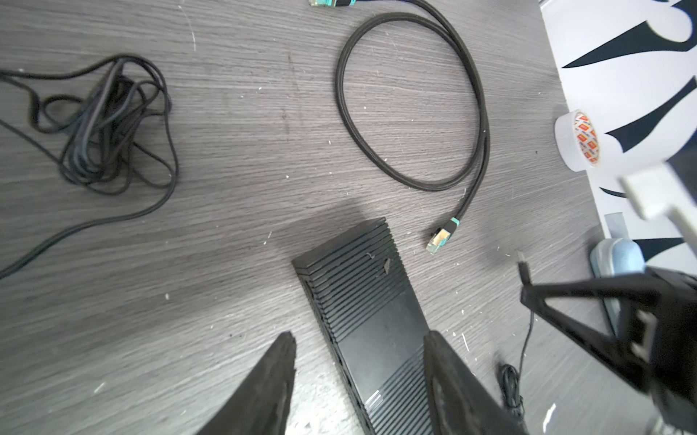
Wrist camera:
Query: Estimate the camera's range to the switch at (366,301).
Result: 0.159 m
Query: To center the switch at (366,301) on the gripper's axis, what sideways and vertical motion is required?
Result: 0.008 m to the right and 0.035 m down
